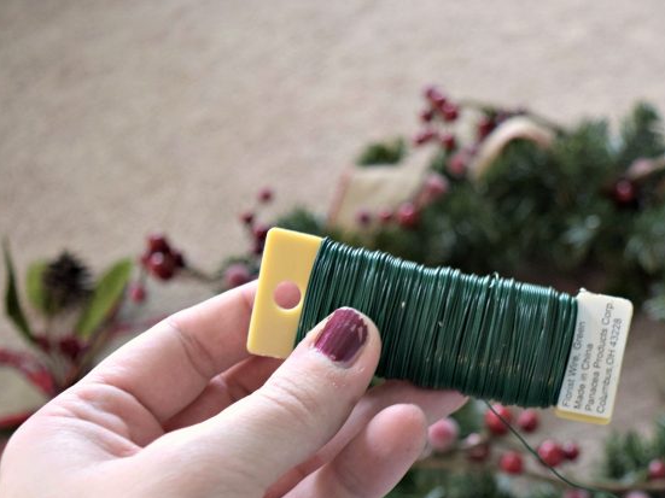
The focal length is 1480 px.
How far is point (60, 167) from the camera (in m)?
1.308
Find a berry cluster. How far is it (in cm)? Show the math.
Position in the image: (496, 431)
Opposite edges: (429, 433), (581, 450)
Span in the image = √((581 - 429)² + (450 - 433)²) = 153 px
Real span ≈ 10.0 cm
Depth = focal length · real span / span in the image = 1480 · 10.0 / 153 = 96.7 cm
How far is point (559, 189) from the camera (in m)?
1.133
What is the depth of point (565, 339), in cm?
77.2
